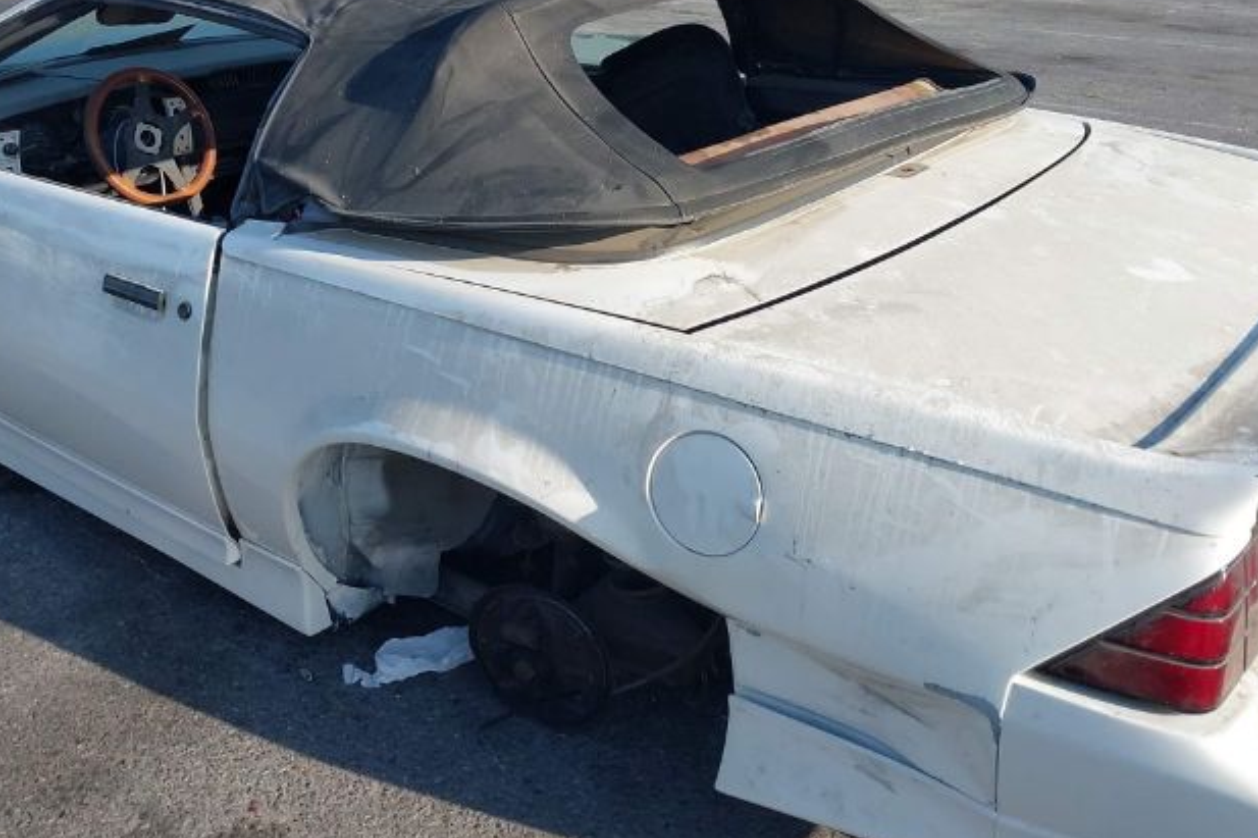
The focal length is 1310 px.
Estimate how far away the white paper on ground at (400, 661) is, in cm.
285.0
